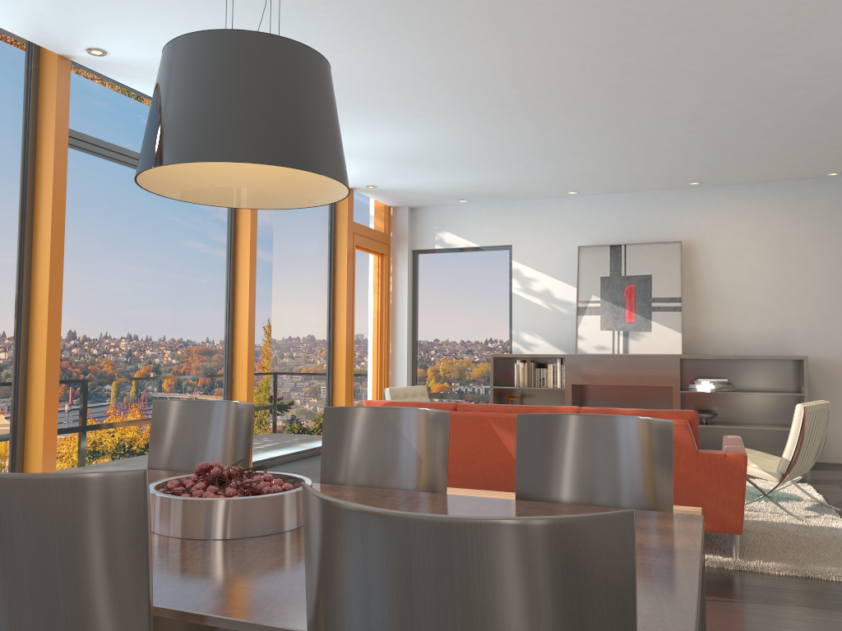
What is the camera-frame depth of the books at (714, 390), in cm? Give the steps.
Edges: (687, 390), (735, 389)
True span across the line of sight: about 52.6 cm
Span in the image = sqrt((735 - 687)^2 + (390 - 389)^2) = 48 px
Focal length: about 730 px
Distance = focal length * true span / span in the image = 730 * 52.6 / 48 = 800.0 cm
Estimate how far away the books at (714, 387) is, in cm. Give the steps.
Edges: (687, 387), (734, 387)
True span across the line of sight: about 51.4 cm
Span in the image = 734 - 687 = 47 px
Distance = focal length * true span / span in the image = 730 * 51.4 / 47 = 798.3 cm
